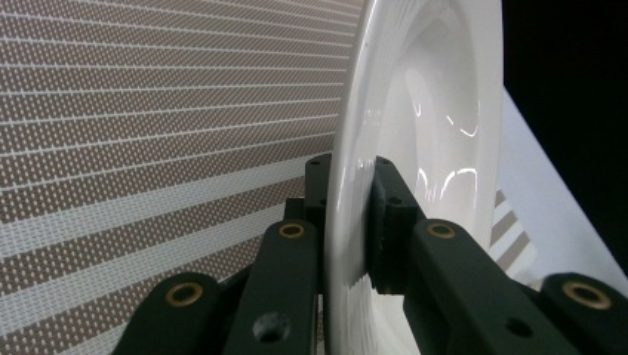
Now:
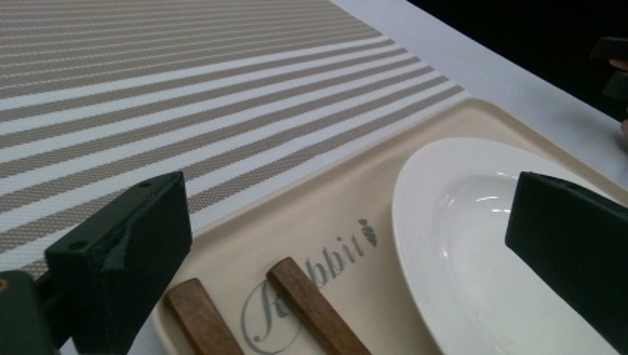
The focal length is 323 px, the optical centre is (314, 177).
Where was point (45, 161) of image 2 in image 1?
out of view
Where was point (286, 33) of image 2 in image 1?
hidden
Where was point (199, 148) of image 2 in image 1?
out of view
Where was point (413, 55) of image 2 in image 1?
hidden
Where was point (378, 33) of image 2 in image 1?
hidden
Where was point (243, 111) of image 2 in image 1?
hidden
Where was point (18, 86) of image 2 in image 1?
out of view
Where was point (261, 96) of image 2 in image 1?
hidden
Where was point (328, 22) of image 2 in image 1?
hidden
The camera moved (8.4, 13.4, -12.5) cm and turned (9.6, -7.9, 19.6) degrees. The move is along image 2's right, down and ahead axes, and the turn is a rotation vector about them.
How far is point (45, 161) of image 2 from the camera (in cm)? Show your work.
In image 1: out of view, so can't triangulate
Estimated depth ≈ 18.1 cm
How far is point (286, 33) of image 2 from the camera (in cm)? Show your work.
In image 1: hidden, so can't triangulate
Estimated depth ≈ 37.4 cm
